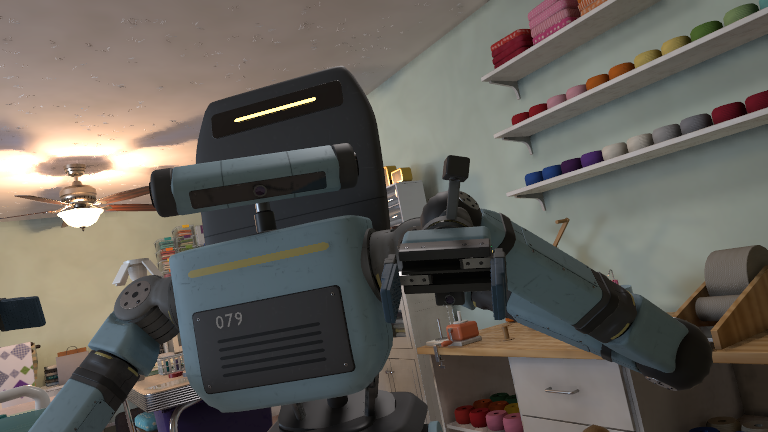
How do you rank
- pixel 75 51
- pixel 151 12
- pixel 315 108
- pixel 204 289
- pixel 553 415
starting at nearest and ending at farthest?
pixel 204 289
pixel 315 108
pixel 553 415
pixel 151 12
pixel 75 51

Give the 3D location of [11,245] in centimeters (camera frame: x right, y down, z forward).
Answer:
(-373.5, 29.6, 561.1)

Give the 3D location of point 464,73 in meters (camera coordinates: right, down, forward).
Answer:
(0.440, -0.778, 3.056)

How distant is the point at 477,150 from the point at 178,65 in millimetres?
1630

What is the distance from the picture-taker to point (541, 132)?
2.649 meters

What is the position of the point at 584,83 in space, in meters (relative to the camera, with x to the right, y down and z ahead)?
(0.867, -0.573, 2.420)

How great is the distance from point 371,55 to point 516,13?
2.945 ft

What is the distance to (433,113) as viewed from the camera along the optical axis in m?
3.321

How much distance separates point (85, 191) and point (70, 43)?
195.3 cm

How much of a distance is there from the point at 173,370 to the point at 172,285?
5.997ft

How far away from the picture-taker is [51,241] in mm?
5795

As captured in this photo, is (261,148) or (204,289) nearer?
(204,289)

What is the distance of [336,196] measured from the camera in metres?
1.168

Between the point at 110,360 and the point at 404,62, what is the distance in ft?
9.130

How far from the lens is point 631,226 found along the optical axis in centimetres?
230.3

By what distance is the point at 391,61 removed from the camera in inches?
133.67

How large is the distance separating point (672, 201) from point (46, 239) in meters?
5.859

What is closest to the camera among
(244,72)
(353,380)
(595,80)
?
(353,380)

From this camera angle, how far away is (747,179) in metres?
1.914

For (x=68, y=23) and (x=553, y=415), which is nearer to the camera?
(x=553, y=415)

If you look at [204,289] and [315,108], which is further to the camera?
[315,108]

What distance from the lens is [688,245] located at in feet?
6.926

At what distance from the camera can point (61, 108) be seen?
123.65 inches
